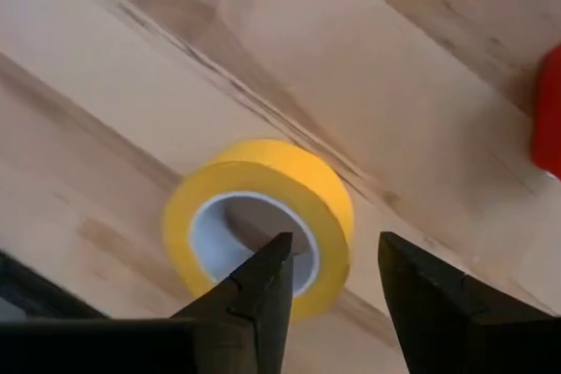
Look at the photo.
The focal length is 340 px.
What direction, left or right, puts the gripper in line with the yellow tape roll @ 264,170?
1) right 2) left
2
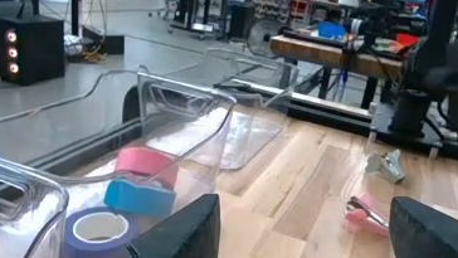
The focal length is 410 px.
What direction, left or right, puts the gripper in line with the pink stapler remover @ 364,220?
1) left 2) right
2
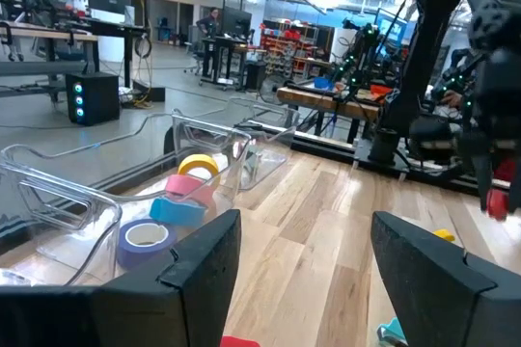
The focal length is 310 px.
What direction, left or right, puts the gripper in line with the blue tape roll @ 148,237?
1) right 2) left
2
